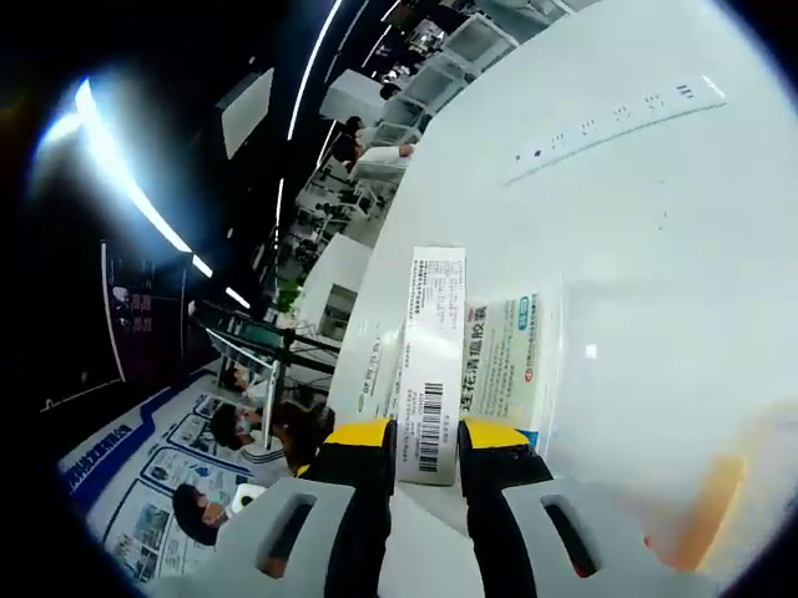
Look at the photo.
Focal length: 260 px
teleop here, will the white medicine box near column 429, row 359 fit between the pads at 13 millimetres open? Return a boolean.
false
I need to know which is nearer the camera, the blue-and-white box near column 499, row 361 or the white medicine box near column 429, row 359.
the white medicine box
Please report the distance between the lens and the power strip near column 611, row 118. A rough figure will do.
~165 millimetres
